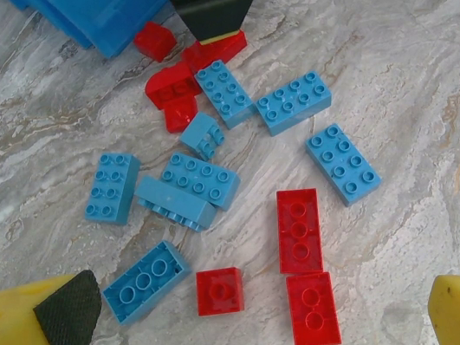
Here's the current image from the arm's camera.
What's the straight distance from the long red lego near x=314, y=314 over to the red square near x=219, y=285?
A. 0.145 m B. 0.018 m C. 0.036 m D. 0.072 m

D

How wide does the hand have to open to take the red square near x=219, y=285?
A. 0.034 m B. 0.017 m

A

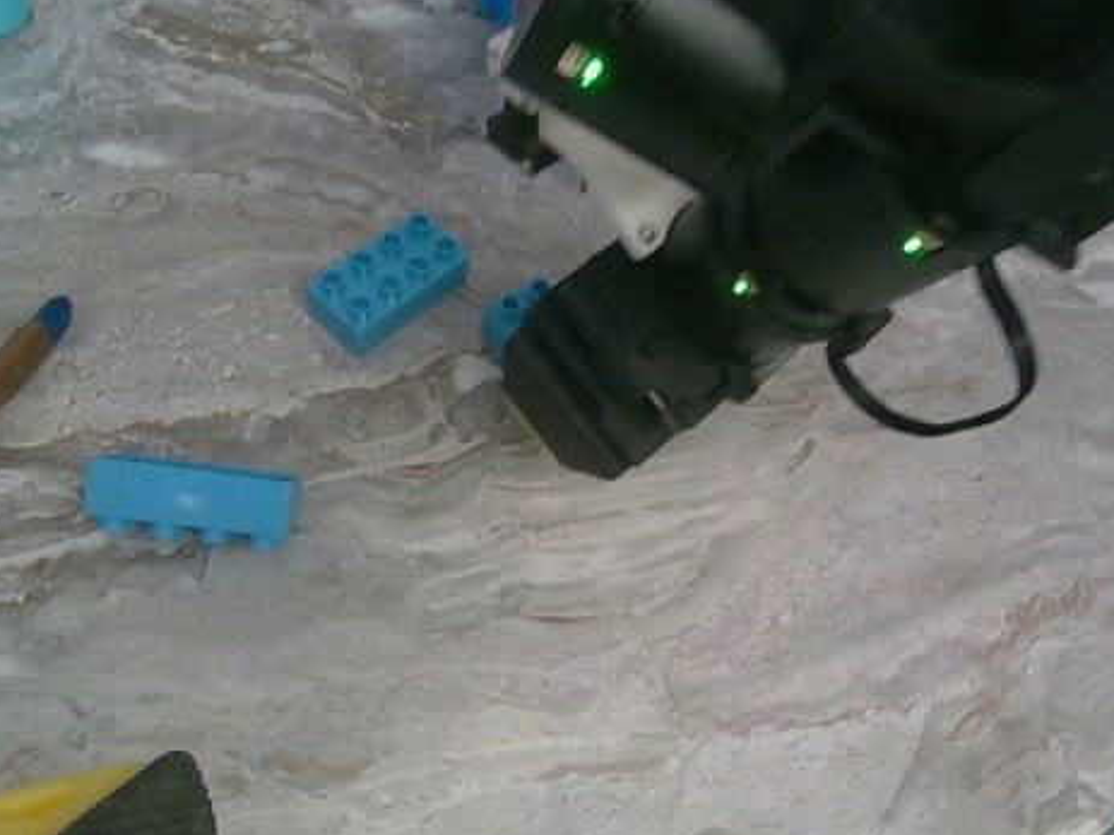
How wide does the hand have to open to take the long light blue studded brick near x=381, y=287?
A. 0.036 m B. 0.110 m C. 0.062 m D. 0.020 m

A

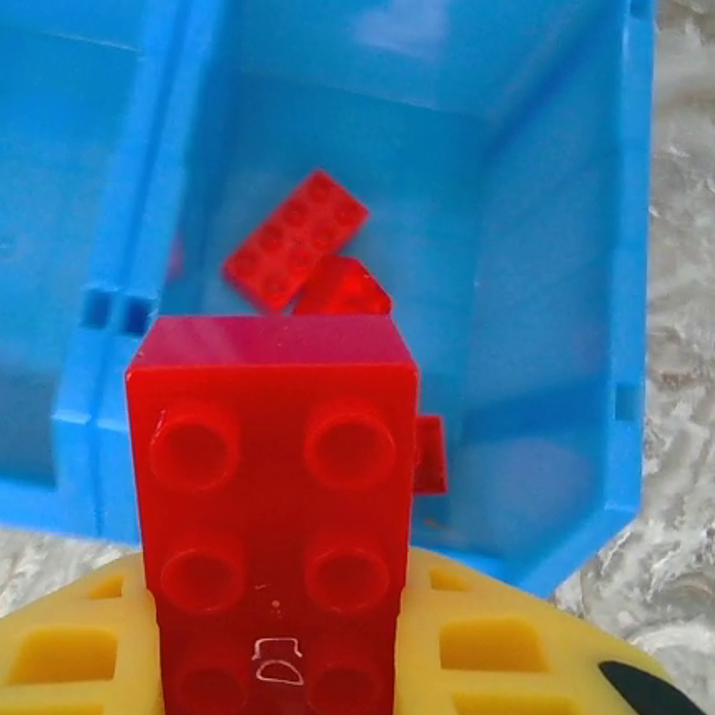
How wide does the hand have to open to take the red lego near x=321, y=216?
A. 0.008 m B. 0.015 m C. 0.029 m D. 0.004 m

C

